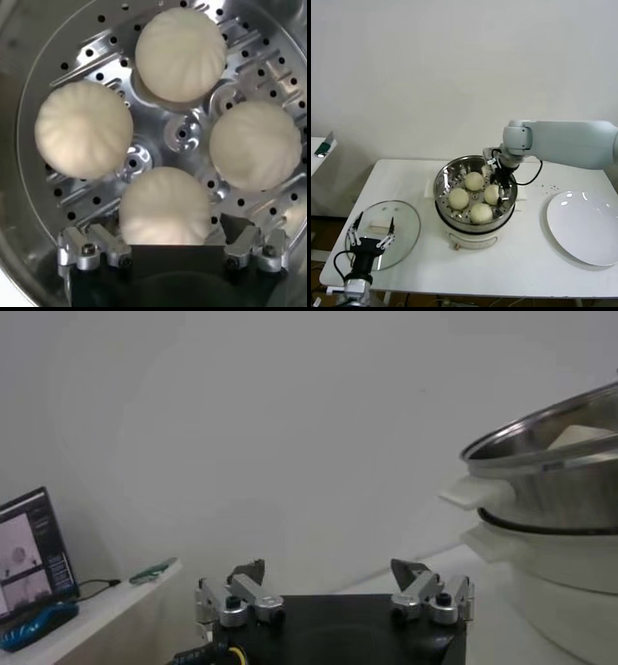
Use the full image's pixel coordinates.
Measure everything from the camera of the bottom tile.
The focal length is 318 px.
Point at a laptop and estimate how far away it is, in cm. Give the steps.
Position in the image: (27, 542)
Edges: (8, 502), (38, 602)
Span in pixels = √((38 − 8)² + (602 − 502)²) = 104 px
True span ≈ 22.9 cm
Depth = focal length × true span / span in pixels = 318 × 22.9 / 104 = 70.0 cm
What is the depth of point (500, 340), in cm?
60.6
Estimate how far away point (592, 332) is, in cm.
59.2
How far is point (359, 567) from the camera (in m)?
0.696
